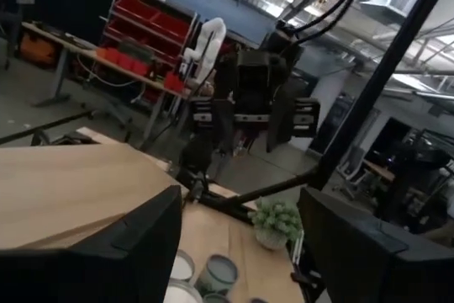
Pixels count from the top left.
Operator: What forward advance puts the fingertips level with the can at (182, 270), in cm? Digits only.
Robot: 23.3
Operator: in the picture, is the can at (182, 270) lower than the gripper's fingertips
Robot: yes
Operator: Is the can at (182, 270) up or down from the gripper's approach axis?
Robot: down
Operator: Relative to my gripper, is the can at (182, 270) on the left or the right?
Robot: left
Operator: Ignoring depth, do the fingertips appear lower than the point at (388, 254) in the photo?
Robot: no
